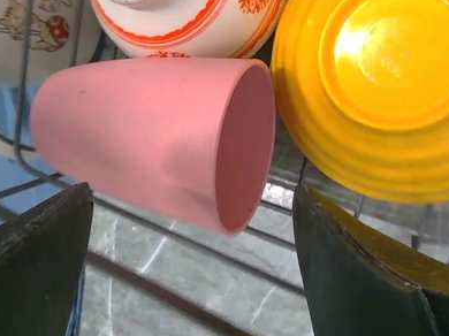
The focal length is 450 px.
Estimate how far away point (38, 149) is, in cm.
21.7
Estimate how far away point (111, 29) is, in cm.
22.8
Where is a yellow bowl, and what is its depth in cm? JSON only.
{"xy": [418, 36], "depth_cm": 15.8}
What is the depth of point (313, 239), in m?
0.116
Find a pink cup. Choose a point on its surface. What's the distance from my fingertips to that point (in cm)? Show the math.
Where the fingertips would meet: at (189, 196), depth ~ 14.9 cm
Pink cup: at (169, 136), depth ~ 17.5 cm
Ahead = object depth - fingertip depth = 17.5 - 14.9 = 2.6 cm
Right of the fingertips ~ -0.9 cm
Down from the fingertips ~ -2.0 cm
Straight-line distance = sqrt(ahead**2 + right**2 + down**2) = sqrt(2.6**2 + (-0.9)**2 + (-2.0)**2) = 3.4 cm
